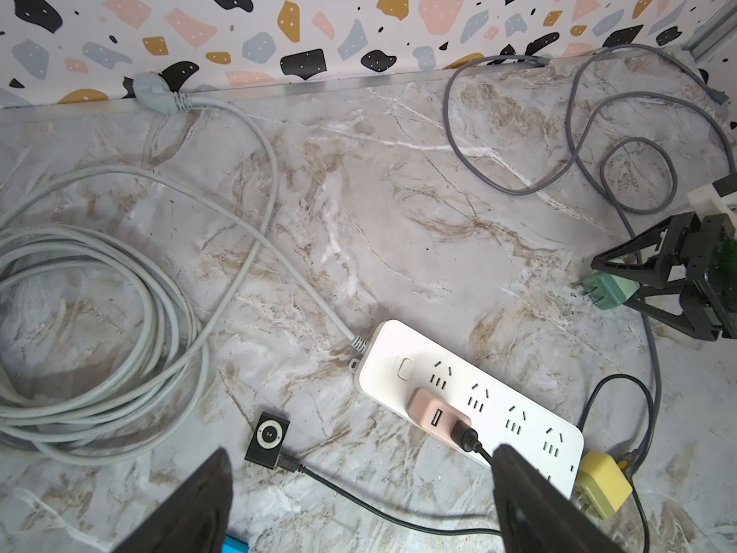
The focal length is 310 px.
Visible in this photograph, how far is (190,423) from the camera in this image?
28.2 centimetres

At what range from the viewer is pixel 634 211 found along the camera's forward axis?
1.402 ft

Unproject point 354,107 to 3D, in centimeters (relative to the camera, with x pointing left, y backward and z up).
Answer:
(1.8, -40.8, 20.4)

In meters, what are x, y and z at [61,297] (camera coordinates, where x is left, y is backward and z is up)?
(0.296, -0.291, -0.019)

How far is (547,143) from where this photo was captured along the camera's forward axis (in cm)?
43.9

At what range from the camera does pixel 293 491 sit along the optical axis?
0.280 metres

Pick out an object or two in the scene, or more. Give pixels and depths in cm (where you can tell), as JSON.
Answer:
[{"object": "white power strip", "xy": [522, 412], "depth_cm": 30.5}, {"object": "pink charger", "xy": [439, 418], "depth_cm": 24.5}, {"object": "black cable", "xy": [346, 493]}]

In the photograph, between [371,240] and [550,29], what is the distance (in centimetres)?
39.0

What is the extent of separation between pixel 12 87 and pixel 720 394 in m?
0.834

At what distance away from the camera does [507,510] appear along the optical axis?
0.083 metres

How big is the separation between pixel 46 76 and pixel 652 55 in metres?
0.815

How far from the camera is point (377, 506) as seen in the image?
0.288 meters

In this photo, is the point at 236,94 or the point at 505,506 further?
the point at 236,94

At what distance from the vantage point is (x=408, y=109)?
41.9cm

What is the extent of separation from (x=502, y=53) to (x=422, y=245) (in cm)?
31.7

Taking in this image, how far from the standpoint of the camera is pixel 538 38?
1.515 feet
